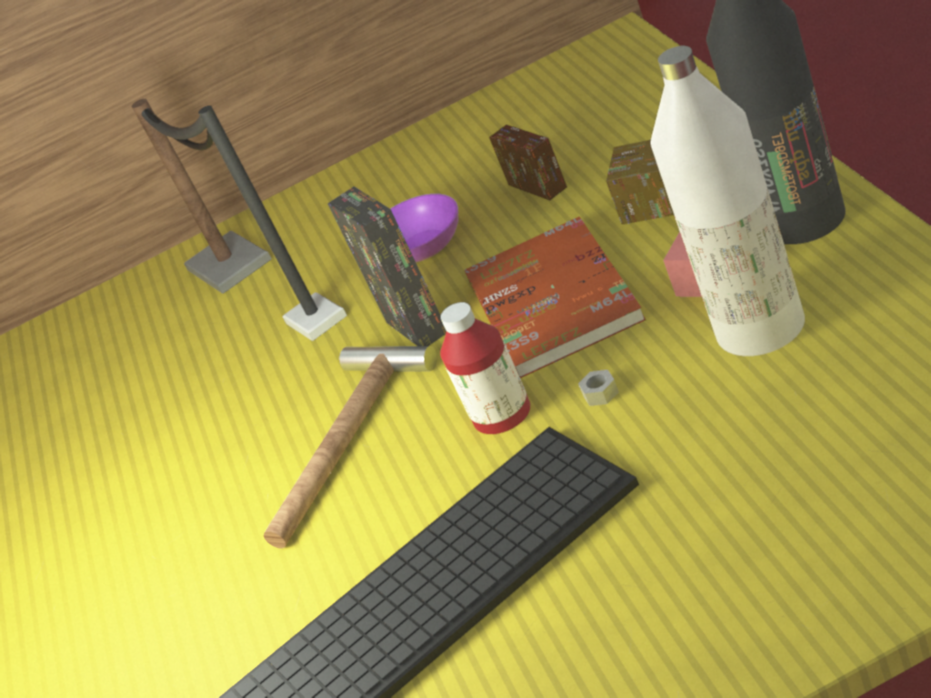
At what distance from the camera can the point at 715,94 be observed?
1.35 metres

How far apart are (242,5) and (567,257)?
0.58 meters

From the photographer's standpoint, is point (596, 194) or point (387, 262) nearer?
point (387, 262)

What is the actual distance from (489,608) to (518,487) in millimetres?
137

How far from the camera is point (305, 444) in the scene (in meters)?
1.63

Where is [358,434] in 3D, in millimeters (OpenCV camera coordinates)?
(-112, 90, 1607)

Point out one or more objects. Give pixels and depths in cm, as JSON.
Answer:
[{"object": "bowl", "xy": [426, 224], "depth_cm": 187.3}, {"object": "keyboard", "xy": [445, 576], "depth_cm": 136.9}]

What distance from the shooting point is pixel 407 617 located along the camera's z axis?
1350 millimetres

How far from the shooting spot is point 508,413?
151.3 cm

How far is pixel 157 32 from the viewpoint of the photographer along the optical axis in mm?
1938

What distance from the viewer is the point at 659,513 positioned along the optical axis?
4.458 feet

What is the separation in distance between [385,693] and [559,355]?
0.44 m

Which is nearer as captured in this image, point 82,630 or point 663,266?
point 82,630

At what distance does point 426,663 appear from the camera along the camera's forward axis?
1.31 meters

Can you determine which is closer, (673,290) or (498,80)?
(673,290)

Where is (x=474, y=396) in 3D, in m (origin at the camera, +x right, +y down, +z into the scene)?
(0.008, 0.047, 1.499)

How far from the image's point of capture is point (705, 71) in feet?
6.35

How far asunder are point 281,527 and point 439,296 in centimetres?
37.9
